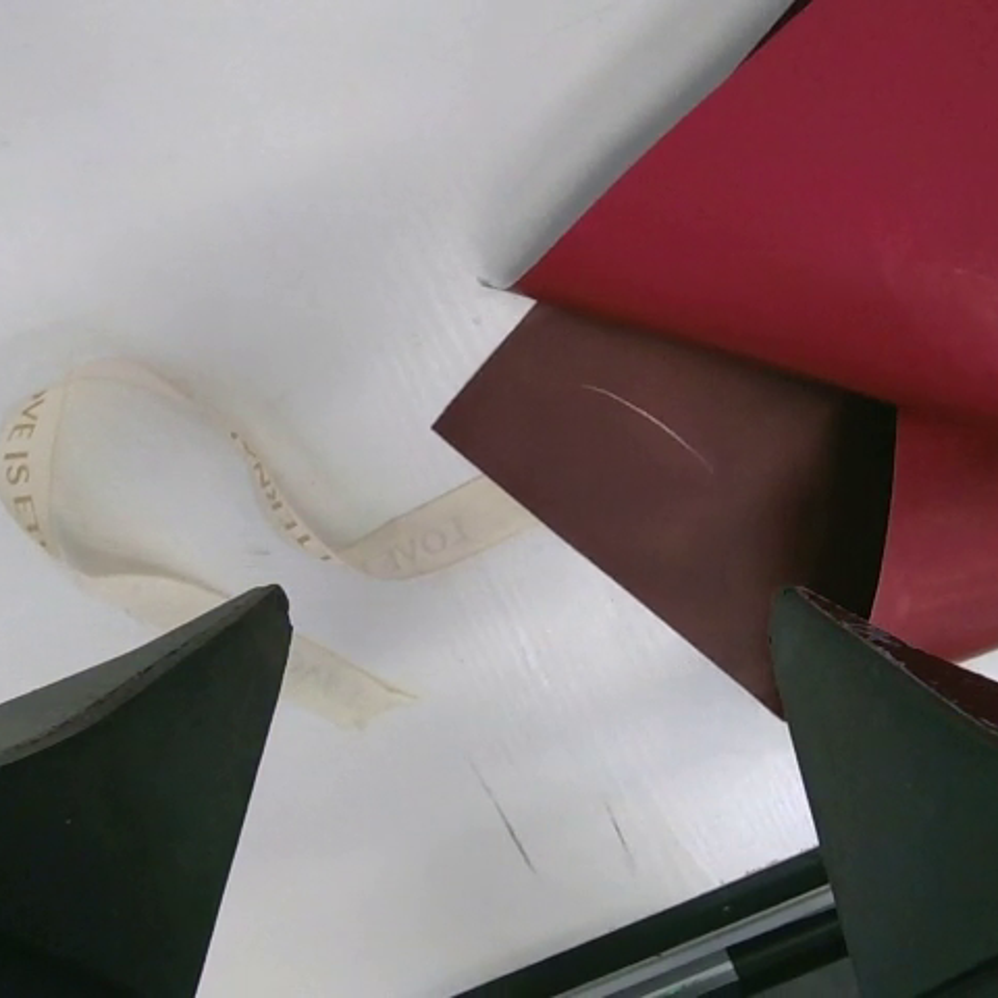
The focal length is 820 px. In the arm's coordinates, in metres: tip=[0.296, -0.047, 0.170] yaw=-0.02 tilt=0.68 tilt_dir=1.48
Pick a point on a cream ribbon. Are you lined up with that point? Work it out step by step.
Cream ribbon: at (477, 514)
Going straight down, the gripper lands at: (505, 472)
Offset right in the image ≈ -0.011 m
Offset up in the image ≈ -0.016 m
Image right, in the arm's axes = (cos(yaw), sin(yaw)) = (cos(-0.02), sin(-0.02)) = (1.000, -0.020)
Image up, in the arm's axes = (-sin(yaw), cos(yaw)) = (0.020, 1.000)
Move = offset right * image right + offset up * image up = -0.011 * (1.000, -0.020) + (-0.016) * (0.020, 1.000) = (-0.011, -0.016) m
Target = tip + move = (0.296, -0.047) + (-0.011, -0.016) = (0.285, -0.063) m
Distance to move = sqrt((-0.011)^2 + (-0.016)^2) = 0.019 m
Lined up (within 0.02 m)? 0.019 < 0.02, so yes
